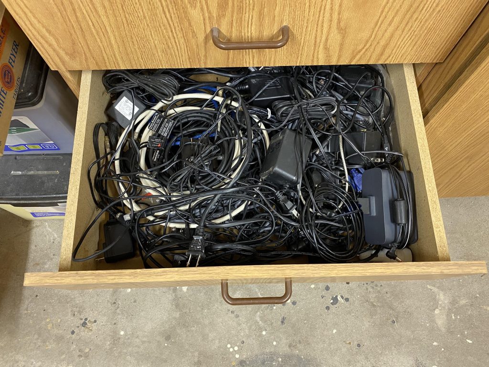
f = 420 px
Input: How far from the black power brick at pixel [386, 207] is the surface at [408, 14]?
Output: approximately 232 mm
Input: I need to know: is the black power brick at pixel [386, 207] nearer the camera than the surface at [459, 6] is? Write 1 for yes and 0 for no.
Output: 0
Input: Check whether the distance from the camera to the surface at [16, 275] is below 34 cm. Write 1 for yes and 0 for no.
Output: 0
